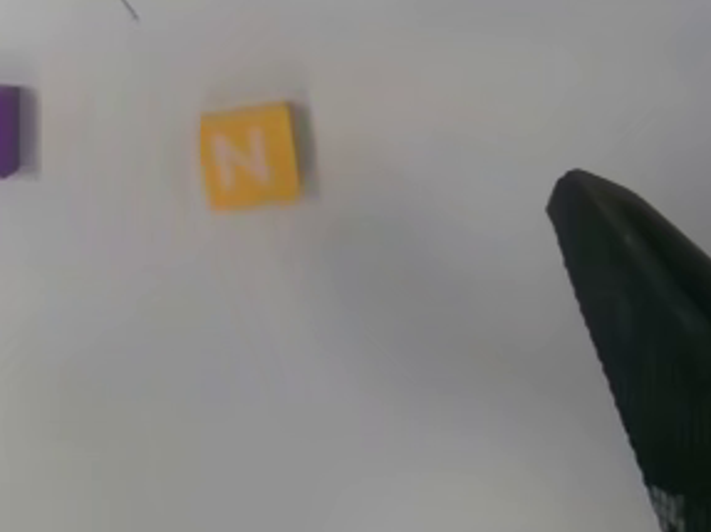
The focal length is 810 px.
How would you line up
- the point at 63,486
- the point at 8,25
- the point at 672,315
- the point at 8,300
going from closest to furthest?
1. the point at 672,315
2. the point at 8,25
3. the point at 8,300
4. the point at 63,486

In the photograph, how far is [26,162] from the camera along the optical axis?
25.4 centimetres

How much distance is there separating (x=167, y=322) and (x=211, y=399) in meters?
0.032

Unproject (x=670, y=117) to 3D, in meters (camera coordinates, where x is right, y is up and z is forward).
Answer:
(0.097, 0.048, 0.276)

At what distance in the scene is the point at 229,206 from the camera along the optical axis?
25.4cm

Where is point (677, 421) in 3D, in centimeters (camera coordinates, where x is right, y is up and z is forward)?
(3.6, -1.8, 10.3)

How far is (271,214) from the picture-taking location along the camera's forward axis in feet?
0.883

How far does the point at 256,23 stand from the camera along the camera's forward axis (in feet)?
0.828

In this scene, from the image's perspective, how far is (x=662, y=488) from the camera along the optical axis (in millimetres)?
106

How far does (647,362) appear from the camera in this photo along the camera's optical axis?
0.109m

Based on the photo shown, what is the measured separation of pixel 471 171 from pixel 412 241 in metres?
0.030

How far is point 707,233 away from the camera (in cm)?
28.8

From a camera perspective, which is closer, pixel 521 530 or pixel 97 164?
pixel 97 164

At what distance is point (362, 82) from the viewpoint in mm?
261

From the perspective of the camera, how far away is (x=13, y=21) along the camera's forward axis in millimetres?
242

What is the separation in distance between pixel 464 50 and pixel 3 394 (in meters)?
0.197

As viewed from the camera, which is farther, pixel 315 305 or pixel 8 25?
pixel 315 305

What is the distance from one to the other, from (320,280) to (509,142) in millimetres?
76

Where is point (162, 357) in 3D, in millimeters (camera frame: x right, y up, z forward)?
(-68, -32, 278)

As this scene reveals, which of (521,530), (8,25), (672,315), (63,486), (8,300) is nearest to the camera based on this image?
(672,315)

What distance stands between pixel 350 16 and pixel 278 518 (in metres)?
0.179

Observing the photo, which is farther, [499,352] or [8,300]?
[499,352]

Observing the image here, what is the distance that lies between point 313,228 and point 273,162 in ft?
0.103
